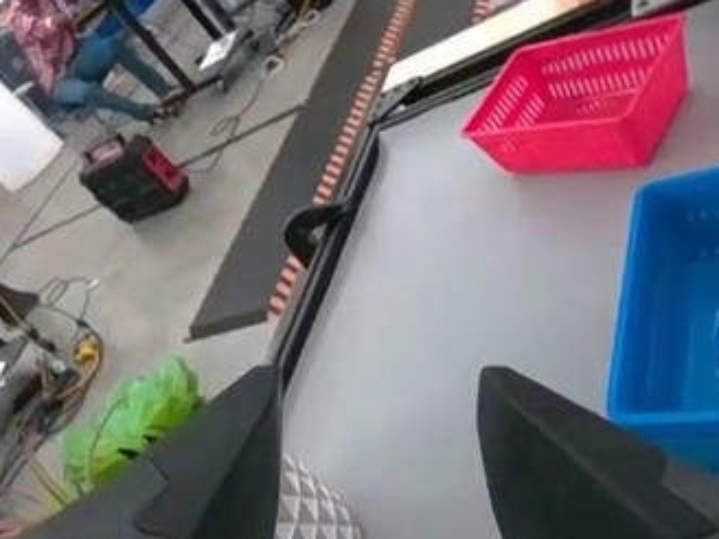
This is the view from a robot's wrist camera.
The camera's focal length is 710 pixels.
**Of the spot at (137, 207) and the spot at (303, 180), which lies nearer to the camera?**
The closer one is the spot at (303, 180).

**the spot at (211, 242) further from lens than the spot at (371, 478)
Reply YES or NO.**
YES

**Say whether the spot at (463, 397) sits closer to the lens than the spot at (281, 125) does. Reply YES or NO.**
YES

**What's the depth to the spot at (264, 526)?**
The depth is 0.3 feet.

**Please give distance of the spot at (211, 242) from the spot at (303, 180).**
They're about 1.6 feet apart.

